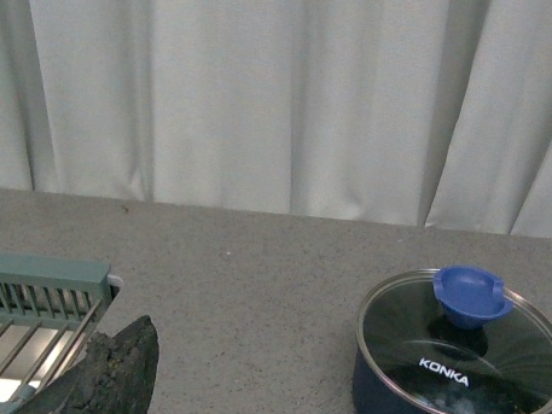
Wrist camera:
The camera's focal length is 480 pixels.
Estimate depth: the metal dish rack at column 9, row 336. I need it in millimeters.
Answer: About 585 mm from the camera.
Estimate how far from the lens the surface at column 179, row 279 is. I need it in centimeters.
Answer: The surface at column 179, row 279 sits about 57.8 cm away.
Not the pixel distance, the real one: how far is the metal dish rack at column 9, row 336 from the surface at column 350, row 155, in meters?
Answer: That's roughly 0.483 m.
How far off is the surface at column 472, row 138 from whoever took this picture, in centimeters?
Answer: About 60.8 cm.
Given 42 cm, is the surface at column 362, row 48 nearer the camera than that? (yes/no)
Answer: no
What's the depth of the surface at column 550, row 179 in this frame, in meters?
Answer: Depth: 0.621 m.
